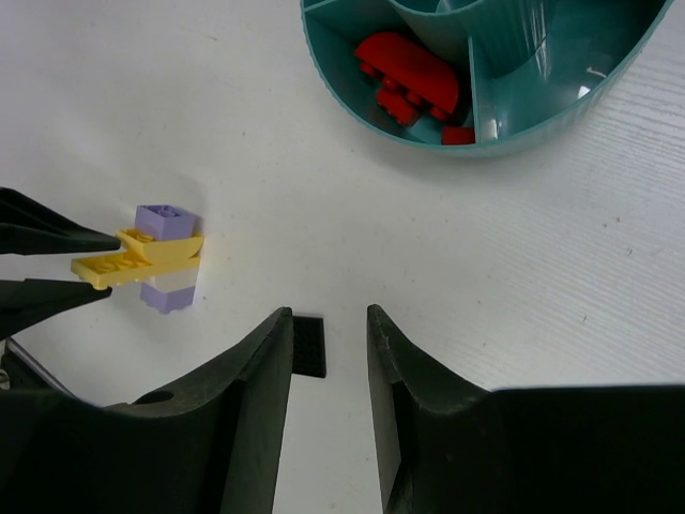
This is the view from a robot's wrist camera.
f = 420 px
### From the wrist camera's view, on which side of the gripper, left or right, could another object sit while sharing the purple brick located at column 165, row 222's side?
left

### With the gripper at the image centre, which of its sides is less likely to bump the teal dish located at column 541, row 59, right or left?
left

